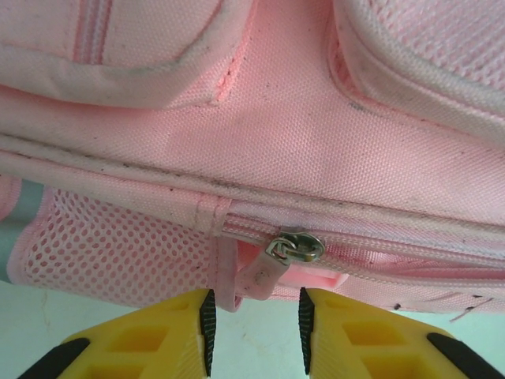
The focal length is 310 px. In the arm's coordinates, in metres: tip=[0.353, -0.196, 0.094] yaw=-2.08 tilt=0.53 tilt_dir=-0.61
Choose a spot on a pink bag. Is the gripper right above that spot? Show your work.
Pink bag: pixel (265, 149)
Going straight down, the gripper lands at: (256, 296)
Error right in the image ≈ 0.002 m
Error up in the image ≈ 0.044 m
Image right, in the arm's axes = (cos(yaw), sin(yaw)) = (cos(-2.08), sin(-2.08)) = (-0.487, -0.873)
Image up, in the arm's axes = (-sin(yaw), cos(yaw)) = (0.873, -0.487)
Move = error right × image right + error up × image up = 0.002 × (-0.487, -0.873) + 0.044 × (0.873, -0.487) = (0.037, -0.023) m
Target = tip + move = (0.353, -0.196) + (0.037, -0.023) = (0.390, -0.219) m
Distance to move = √(0.037² + (-0.023)²) = 0.044 m
Lined up (within 0.02 m)? 0.044 ≥ 0.02, so no
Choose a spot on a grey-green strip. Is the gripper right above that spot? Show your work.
Grey-green strip: pixel (24, 213)
Going straight down, the gripper lands at: (256, 296)
Error right in the image ≈ -0.081 m
Error up in the image ≈ 0.029 m
Image right, in the arm's axes = (cos(yaw), sin(yaw)) = (cos(-2.08), sin(-2.08)) = (-0.487, -0.873)
Image up, in the arm's axes = (-sin(yaw), cos(yaw)) = (0.873, -0.487)
Move = error right × image right + error up × image up = -0.081 × (-0.487, -0.873) + 0.029 × (0.873, -0.487) = (0.065, 0.057) m
Target = tip + move = (0.353, -0.196) + (0.065, 0.057) = (0.418, -0.139) m
Distance to move = √(0.065² + 0.057²) = 0.086 m
Lined up (within 0.02 m)? 0.086 ≥ 0.02, so no
